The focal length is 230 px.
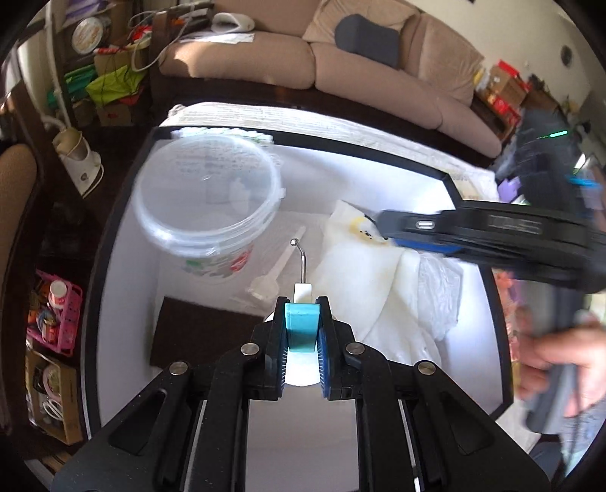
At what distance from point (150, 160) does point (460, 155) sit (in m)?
1.45

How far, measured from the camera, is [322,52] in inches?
30.45

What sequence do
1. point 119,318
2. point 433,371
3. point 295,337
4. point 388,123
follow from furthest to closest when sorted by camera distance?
point 388,123
point 119,318
point 295,337
point 433,371

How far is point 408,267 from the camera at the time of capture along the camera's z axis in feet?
0.74

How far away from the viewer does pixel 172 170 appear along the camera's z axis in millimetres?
149

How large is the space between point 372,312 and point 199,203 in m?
0.18

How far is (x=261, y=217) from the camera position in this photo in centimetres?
15.3

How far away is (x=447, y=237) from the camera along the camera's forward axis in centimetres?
15.1

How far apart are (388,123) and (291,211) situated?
2.874 ft

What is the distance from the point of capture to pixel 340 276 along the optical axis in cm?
22.5

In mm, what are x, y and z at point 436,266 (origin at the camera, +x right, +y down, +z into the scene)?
(151, 25, 227)

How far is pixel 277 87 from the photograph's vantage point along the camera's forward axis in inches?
29.55

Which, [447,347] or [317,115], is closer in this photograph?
[447,347]

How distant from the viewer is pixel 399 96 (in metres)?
0.79

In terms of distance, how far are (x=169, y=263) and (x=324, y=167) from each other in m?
0.19

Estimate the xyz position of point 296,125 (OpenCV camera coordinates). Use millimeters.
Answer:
(-8, -216, 386)

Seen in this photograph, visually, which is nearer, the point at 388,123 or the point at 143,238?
the point at 143,238

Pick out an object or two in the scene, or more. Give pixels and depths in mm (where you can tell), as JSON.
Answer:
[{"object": "big white tray", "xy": [125, 212], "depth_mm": 132}, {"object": "white plastic scoop", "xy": [278, 267], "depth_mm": 259}, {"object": "round clear tub", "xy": [208, 204]}, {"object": "small hook", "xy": [301, 326], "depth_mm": 97}, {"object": "soft white plastic bag", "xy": [364, 276], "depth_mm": 222}, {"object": "flat dark brown square", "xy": [205, 333], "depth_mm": 181}]
